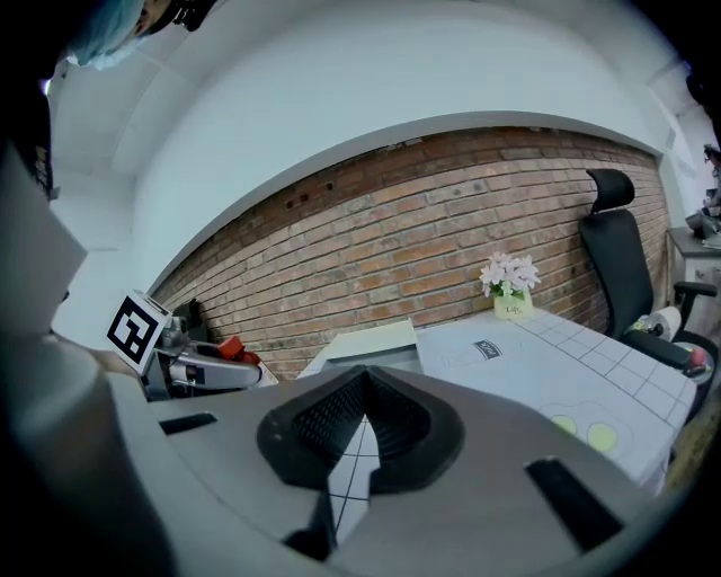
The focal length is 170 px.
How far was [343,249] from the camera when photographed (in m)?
0.635

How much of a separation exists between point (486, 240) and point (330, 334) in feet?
2.296

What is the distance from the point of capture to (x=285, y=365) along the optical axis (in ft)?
2.537

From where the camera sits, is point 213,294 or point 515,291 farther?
point 213,294

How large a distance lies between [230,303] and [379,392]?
104.8 centimetres

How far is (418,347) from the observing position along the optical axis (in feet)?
1.189

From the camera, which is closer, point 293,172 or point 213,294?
point 293,172

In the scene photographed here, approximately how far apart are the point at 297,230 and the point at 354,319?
1.424 feet

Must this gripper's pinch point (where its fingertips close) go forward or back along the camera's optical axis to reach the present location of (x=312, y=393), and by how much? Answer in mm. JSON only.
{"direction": "back", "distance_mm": 37}

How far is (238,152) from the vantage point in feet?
1.740

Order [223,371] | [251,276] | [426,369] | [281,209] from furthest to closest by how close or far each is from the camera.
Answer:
[251,276]
[281,209]
[426,369]
[223,371]

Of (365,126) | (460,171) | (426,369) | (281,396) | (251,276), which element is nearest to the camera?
(281,396)

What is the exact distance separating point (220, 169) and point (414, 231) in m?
0.919

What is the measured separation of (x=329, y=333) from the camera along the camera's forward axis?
0.691 meters

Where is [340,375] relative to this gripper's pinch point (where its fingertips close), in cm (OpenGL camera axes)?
(-0.6, 0.0, 1.4)

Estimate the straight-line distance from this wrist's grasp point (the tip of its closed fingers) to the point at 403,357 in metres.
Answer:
0.346

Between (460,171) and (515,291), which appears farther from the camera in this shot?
(460,171)

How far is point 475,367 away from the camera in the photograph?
0.306 meters

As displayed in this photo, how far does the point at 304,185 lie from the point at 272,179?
5.81 inches

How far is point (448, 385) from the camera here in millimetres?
77

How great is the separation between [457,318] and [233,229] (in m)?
1.124

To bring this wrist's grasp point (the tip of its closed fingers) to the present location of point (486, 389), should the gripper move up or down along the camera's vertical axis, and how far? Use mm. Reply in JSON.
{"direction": "down", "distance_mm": 135}

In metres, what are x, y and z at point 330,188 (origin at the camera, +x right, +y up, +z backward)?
(-0.127, 0.385, -0.616)

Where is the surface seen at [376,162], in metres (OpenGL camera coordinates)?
(0.054, 0.468, -0.565)

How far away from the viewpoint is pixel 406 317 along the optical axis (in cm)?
61.4

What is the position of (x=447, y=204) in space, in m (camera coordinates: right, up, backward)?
(0.302, 0.289, -0.534)

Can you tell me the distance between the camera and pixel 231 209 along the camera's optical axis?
59.5cm
